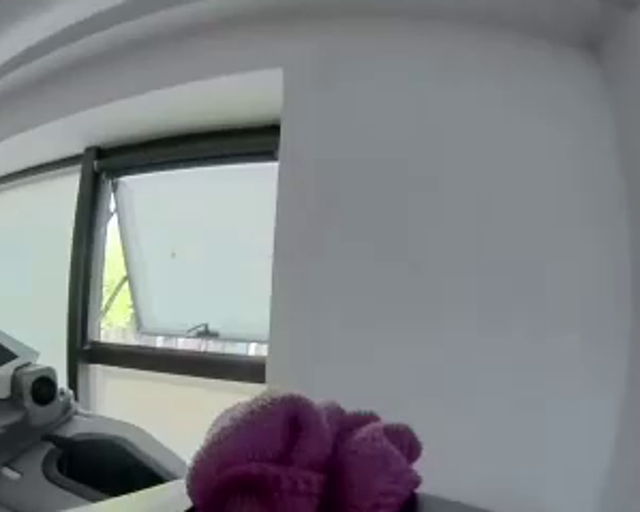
Which is farther from the spot the photo was taken from, the bunched cloth at (298, 485) or point (480, 232)?
=> point (480, 232)
Which is farther from the spot the photo was taken from, point (105, 363) or point (433, 181)?
=> point (105, 363)
Which is farther from the spot the photo was taken from, point (206, 450) or point (78, 285)?
=> point (78, 285)
Which is farther from the spot the photo was taken from, point (28, 412) or point (168, 110)?
=> point (168, 110)
